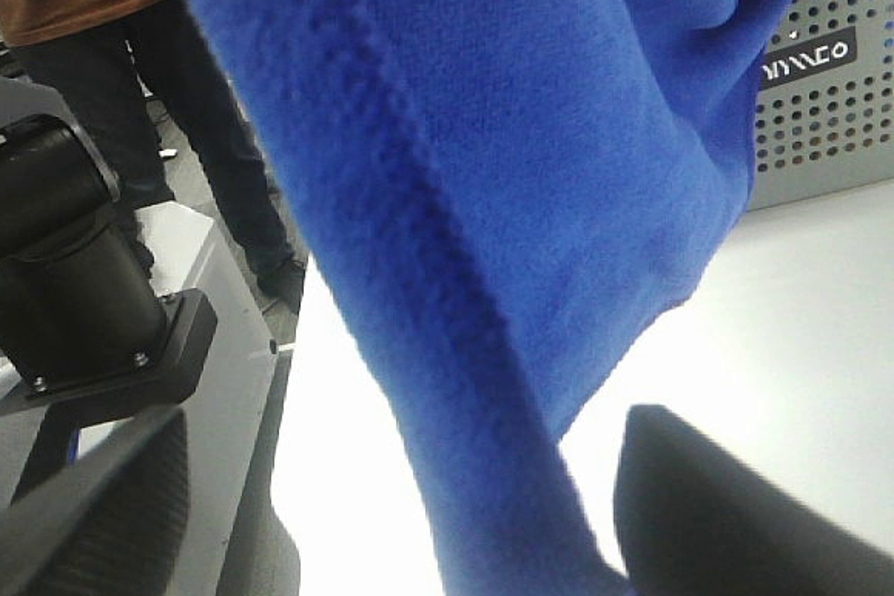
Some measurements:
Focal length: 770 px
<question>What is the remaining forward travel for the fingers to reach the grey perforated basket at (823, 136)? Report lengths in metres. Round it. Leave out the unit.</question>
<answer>0.34</answer>
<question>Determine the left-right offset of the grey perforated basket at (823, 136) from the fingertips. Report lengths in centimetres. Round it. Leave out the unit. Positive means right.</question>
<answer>+25</answer>
